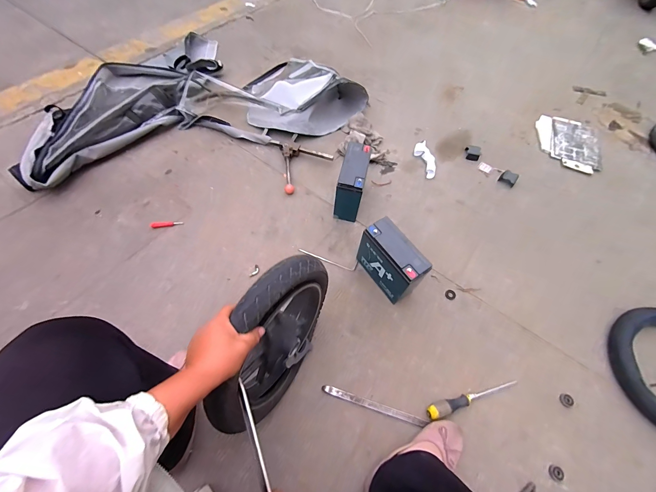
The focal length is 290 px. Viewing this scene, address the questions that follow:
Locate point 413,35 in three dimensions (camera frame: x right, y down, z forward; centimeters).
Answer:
(45.3, -111.3, 155.5)

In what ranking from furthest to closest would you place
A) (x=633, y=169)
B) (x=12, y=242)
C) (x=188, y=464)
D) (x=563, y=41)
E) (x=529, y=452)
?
1. (x=563, y=41)
2. (x=633, y=169)
3. (x=12, y=242)
4. (x=529, y=452)
5. (x=188, y=464)

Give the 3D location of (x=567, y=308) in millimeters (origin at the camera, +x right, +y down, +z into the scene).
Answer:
(686, 180, 841)

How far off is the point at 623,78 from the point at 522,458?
1902 mm

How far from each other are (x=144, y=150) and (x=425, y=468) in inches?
48.09

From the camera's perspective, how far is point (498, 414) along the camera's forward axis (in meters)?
0.708

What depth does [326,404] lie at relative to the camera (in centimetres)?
69.7

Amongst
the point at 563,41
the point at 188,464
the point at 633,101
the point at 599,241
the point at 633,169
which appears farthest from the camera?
the point at 563,41

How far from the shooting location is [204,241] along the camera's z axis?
89.0 centimetres

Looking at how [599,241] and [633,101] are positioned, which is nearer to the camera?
[599,241]

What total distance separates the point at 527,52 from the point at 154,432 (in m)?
2.086

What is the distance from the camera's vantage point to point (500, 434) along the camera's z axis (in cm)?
68.7

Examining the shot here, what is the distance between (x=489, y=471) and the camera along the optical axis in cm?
64.4

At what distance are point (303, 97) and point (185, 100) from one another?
44.2cm

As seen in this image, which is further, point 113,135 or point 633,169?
point 633,169

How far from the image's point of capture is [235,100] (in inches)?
46.79

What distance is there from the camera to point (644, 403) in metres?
0.704

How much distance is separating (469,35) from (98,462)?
2121mm

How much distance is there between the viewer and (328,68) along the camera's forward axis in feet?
3.754

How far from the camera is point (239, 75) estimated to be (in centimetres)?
130.4

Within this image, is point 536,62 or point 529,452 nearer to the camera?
point 529,452

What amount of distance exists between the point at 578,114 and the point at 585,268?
813mm

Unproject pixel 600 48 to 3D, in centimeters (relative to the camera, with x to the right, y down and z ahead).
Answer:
(147.8, -107.2, 159.7)
